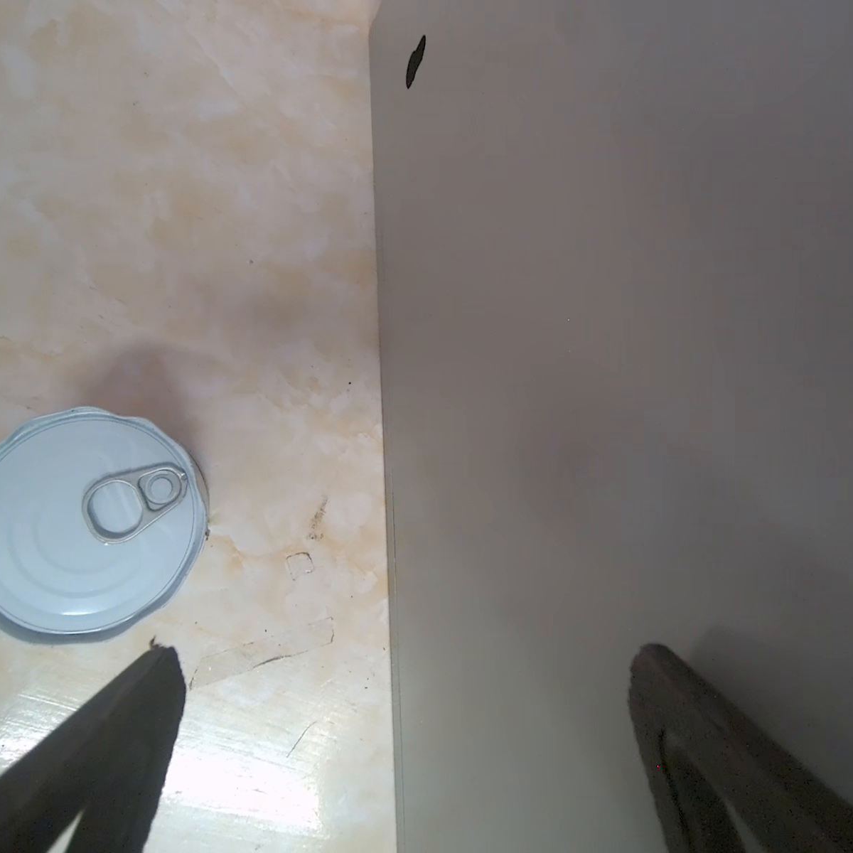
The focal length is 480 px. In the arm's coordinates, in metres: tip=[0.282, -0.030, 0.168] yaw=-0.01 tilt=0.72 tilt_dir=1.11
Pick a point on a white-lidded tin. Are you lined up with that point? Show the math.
White-lidded tin: at (78, 522)
Where the gripper would land if lowered vertically: (284, 566)
Offset right in the picture ≈ -0.077 m
Offset up in the picture ≈ 0.025 m
Picture right, in the arm's axes = (cos(yaw), sin(yaw)) = (cos(-0.01), sin(-0.01)) = (1.000, -0.010)
Picture up, in the arm's axes = (-sin(yaw), cos(yaw)) = (0.010, 1.000)
Move = offset right * picture right + offset up * picture up = -0.077 * (1.000, -0.010) + 0.025 * (0.010, 1.000) = (-0.077, 0.026) m
Goal = tip + move = (0.282, -0.030) + (-0.077, 0.026) = (0.205, -0.004) m
Distance to move = sqrt((-0.077)^2 + 0.026^2) = 0.081 m
Lined up (within 0.02 m)? 0.081 >= 0.02, so no
